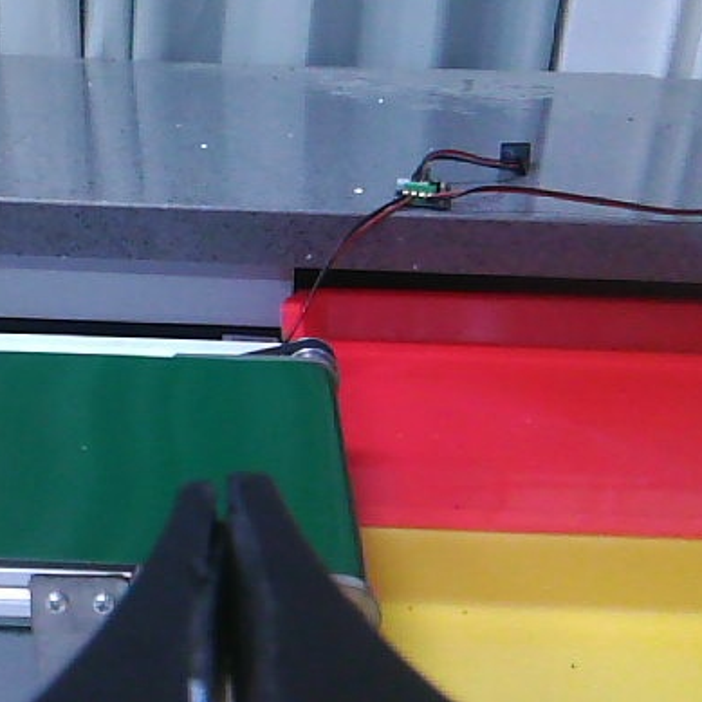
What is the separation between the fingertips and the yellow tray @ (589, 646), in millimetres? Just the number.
289

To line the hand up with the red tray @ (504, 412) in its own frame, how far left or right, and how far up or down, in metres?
right: 0.164, down: 0.165

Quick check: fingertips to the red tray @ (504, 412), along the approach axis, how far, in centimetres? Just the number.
35.6

